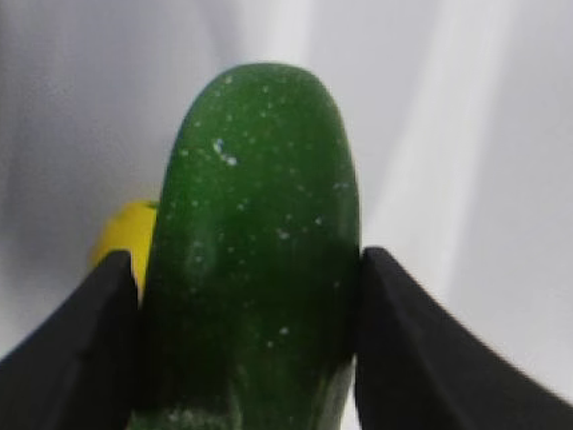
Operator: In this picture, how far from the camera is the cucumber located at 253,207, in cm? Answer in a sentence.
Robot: Seen from the camera, the cucumber located at 253,207 lies at a depth of 11.1cm.
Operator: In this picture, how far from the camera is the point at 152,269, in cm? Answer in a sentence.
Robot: Seen from the camera, the point at 152,269 lies at a depth of 12.0cm.
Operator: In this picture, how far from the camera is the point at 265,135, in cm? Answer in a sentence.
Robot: Seen from the camera, the point at 265,135 lies at a depth of 11.4cm.
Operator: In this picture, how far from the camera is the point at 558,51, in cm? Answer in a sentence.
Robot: Seen from the camera, the point at 558,51 lies at a depth of 22.7cm.
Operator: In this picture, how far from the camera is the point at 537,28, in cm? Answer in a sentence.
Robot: Seen from the camera, the point at 537,28 lies at a depth of 22.7cm.
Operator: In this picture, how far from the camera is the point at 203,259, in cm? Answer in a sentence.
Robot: Seen from the camera, the point at 203,259 lies at a depth of 11.3cm.
